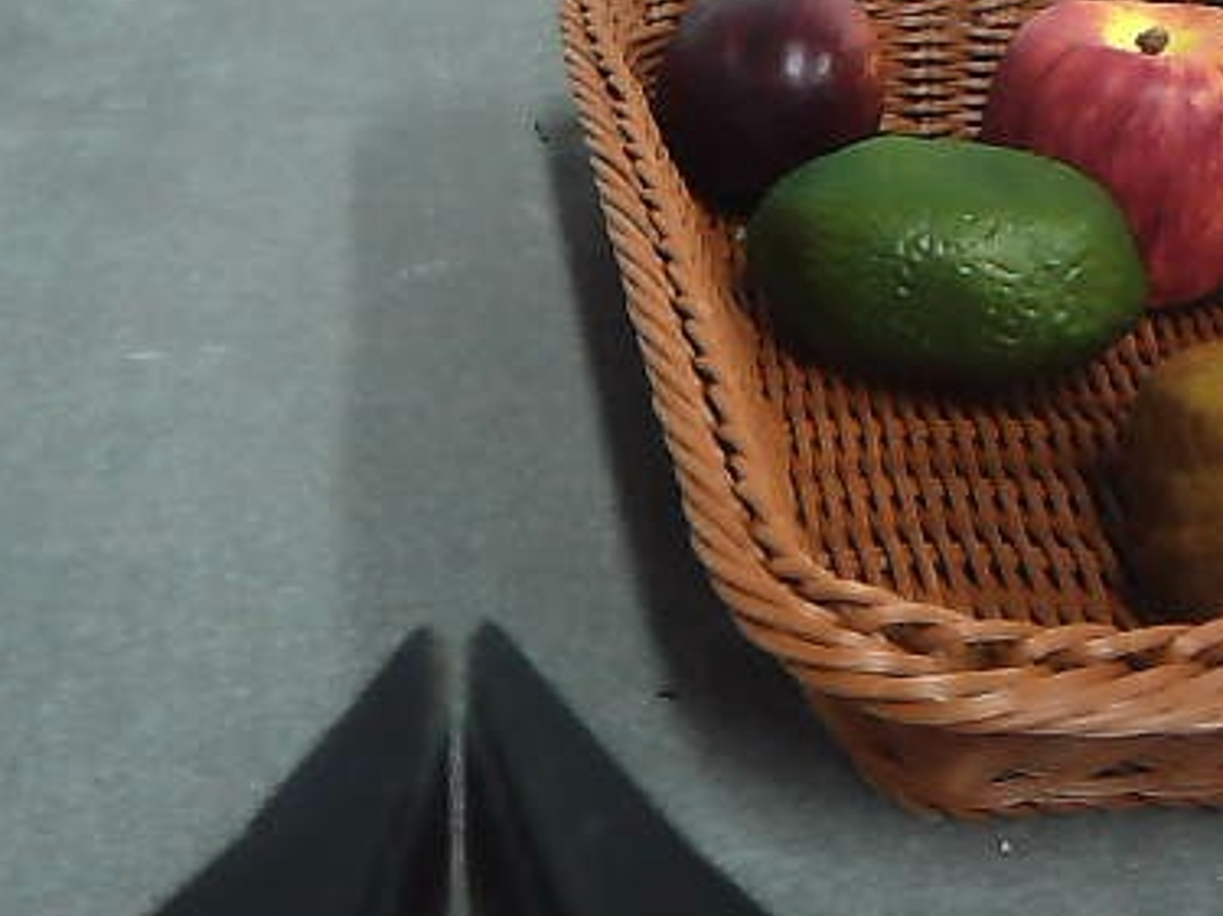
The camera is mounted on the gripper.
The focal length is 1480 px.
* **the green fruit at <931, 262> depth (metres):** 0.310
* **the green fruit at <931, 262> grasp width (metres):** 0.054
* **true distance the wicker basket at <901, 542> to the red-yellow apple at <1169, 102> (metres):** 0.122
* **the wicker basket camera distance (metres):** 0.297
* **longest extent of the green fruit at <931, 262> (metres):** 0.083
